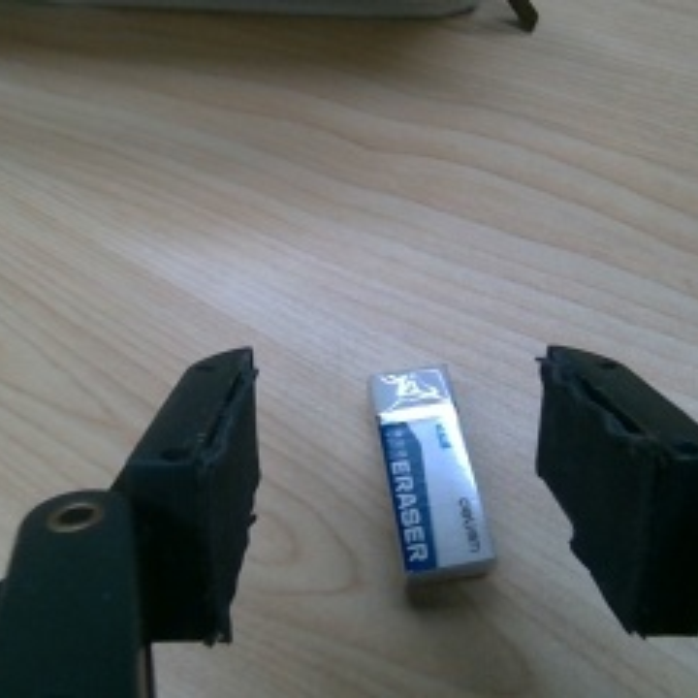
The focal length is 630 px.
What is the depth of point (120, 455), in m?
0.143
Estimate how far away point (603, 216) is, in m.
0.171
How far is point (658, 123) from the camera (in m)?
0.188
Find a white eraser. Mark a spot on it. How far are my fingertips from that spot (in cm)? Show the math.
Where the fingertips would meet: pixel (395, 385), depth ≈ 11.2 cm
White eraser: pixel (428, 478), depth ≈ 12.4 cm
Forward = object depth - fingertip depth = 12.4 - 11.2 = 1.2 cm
Right of the fingertips ≈ 0.8 cm
Down from the fingertips ≈ 1.9 cm
Distance = √(forward² + right² + down²) = √(1.2² + 0.8² + 1.9²) = 2.4 cm
